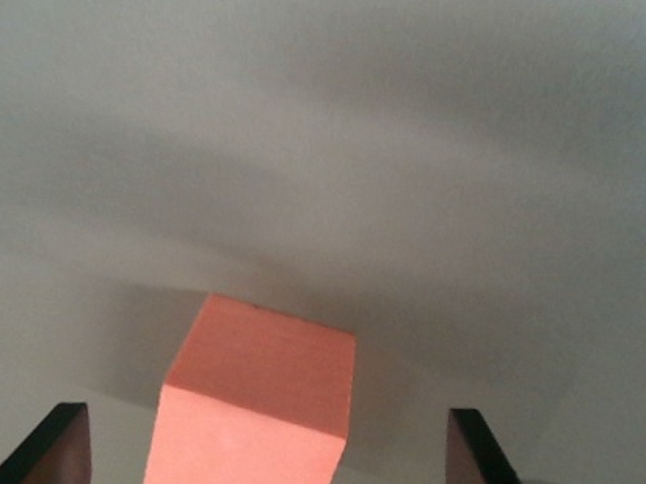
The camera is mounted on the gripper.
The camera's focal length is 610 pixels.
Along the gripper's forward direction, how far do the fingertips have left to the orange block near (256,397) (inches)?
1.5 inches
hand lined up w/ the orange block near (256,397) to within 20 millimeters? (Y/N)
Y
